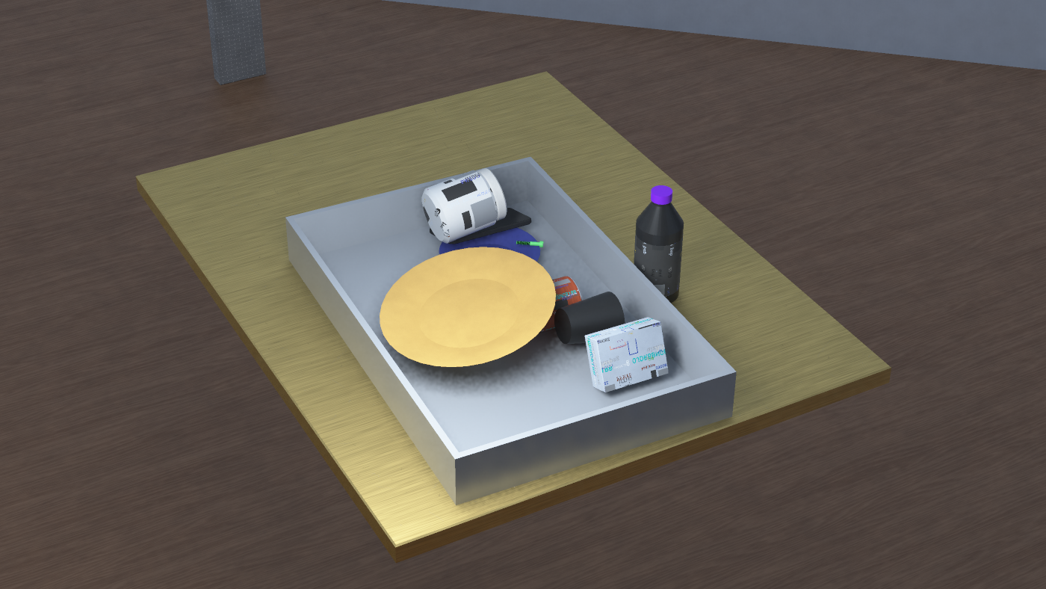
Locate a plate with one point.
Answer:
(468, 306)

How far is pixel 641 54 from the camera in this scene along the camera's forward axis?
496.8cm

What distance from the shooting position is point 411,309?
2.44 m

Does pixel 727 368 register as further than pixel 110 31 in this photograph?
No

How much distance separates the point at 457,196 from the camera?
8.364ft

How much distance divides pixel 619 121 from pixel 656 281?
217.9 cm

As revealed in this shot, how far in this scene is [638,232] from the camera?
98.45 inches

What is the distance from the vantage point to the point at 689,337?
238.0cm

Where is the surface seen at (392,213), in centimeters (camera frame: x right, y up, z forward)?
(-19.6, 12.2, 266.7)

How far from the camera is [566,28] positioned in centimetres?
509.2

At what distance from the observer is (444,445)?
7.157ft

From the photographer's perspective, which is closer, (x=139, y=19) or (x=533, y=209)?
(x=533, y=209)

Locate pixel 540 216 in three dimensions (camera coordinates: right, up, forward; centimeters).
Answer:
(2.7, 12.0, 273.5)

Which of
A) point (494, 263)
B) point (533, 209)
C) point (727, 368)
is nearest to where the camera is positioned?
point (727, 368)

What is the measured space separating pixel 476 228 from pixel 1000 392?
160.6 cm

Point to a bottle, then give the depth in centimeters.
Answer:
[660, 243], 248.7 centimeters

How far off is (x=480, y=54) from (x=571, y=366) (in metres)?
2.65

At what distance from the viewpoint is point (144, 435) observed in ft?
11.82

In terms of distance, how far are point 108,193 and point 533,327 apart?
225.5 centimetres
